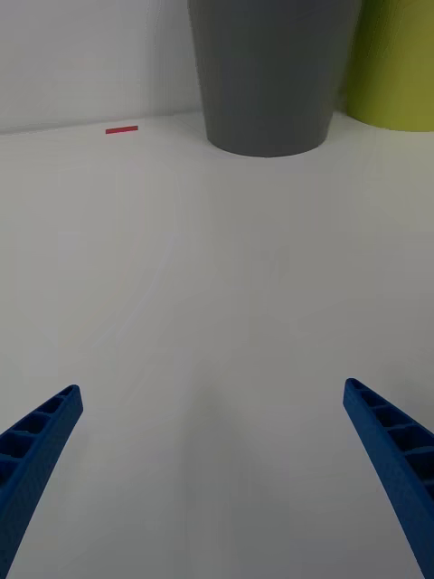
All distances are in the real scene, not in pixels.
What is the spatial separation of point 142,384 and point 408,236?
23.9cm

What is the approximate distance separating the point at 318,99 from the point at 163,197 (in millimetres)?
199

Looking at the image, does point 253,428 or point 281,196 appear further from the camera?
point 281,196

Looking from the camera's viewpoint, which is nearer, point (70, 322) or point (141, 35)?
point (70, 322)

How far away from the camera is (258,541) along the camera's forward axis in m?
0.14

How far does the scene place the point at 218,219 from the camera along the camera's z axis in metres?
0.32

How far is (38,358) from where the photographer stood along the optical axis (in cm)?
21.8

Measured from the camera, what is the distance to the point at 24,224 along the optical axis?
13.08 inches

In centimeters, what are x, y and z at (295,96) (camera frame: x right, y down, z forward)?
(8.2, -20.2, 36.6)

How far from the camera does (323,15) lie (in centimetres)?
31.8

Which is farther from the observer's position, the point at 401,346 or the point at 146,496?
the point at 401,346

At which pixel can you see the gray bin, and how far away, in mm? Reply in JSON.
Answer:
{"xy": [272, 82], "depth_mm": 356}

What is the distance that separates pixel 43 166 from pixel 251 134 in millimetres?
252

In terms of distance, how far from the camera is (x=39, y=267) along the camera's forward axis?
28.4 centimetres

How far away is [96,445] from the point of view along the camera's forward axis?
177 millimetres

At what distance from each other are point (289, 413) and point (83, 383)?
0.383 feet

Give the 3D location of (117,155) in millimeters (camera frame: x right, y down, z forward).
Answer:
(-121, -169, 439)

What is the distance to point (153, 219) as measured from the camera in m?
0.33
